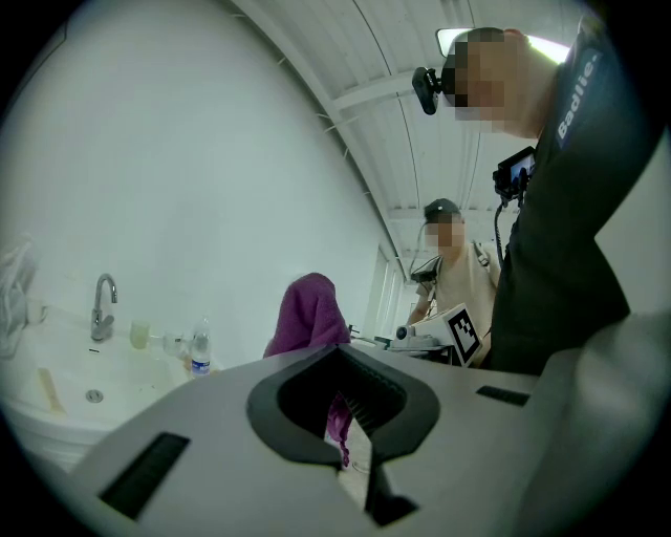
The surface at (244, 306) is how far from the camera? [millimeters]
roughly 825 mm

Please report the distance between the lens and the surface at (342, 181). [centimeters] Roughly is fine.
roughly 160 cm

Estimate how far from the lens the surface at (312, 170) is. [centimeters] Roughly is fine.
roughly 119 cm

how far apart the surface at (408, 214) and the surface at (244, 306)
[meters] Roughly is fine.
roughly 2.68 m

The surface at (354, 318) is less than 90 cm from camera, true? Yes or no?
no

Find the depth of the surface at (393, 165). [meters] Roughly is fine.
roughly 1.73 m

